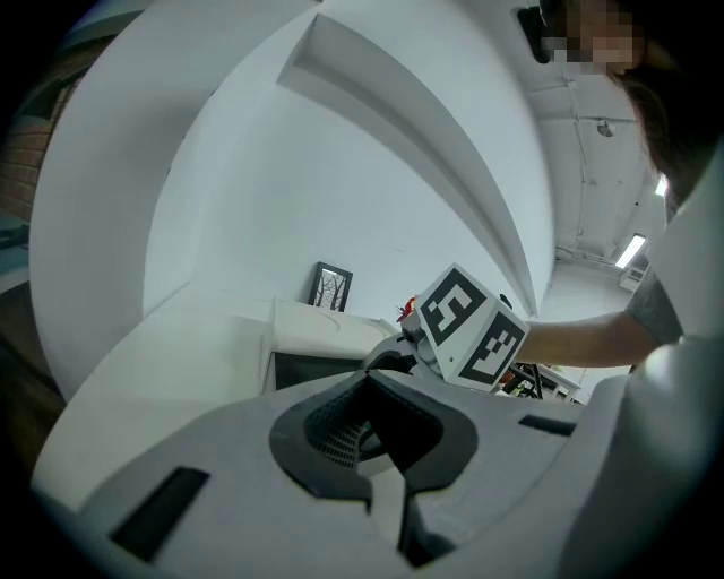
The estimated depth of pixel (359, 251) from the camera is 52.8cm.
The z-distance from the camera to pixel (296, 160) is 36.5cm.
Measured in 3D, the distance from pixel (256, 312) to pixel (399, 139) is 70.0cm.
